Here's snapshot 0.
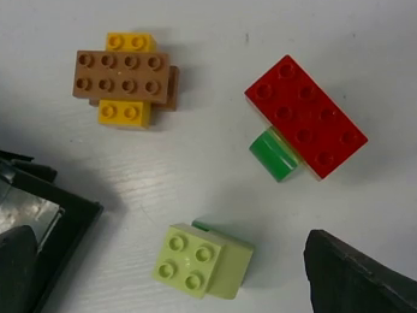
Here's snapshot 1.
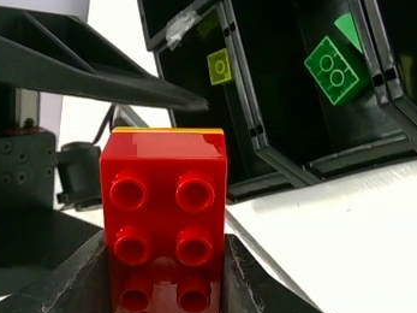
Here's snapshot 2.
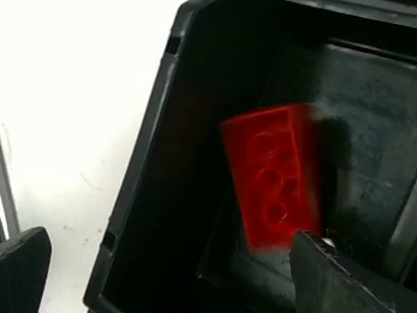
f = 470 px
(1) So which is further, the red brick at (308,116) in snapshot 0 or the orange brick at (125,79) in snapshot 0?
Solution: orange brick
